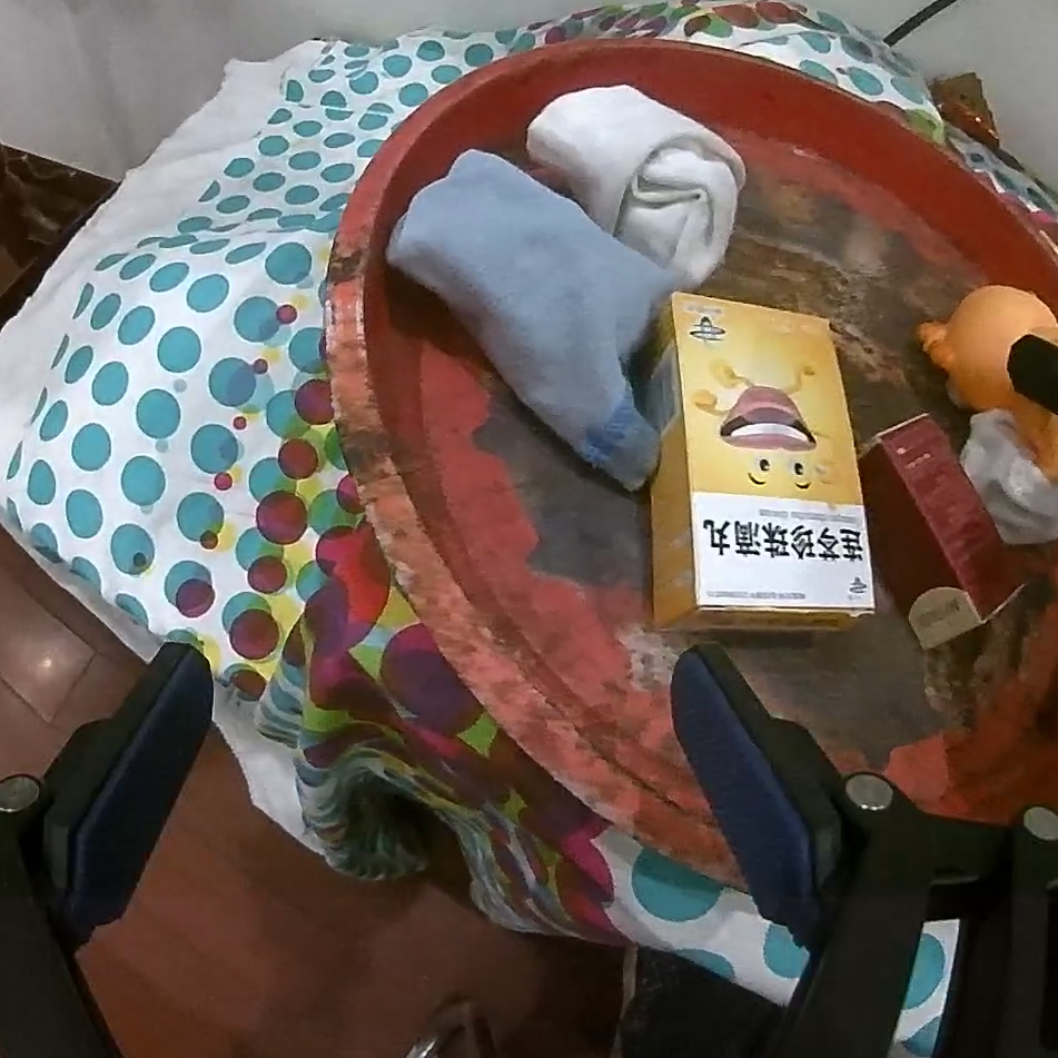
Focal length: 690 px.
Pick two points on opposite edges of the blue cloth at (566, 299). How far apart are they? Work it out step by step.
Real size ≈ 4.8 cm
Opposite edges: (499, 372), (620, 243)
Apparent size = √((620 - 499)² + (372 - 243)²) = 177 px
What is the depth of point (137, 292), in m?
0.35
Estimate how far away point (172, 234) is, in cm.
41.4
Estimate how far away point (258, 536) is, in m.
0.33
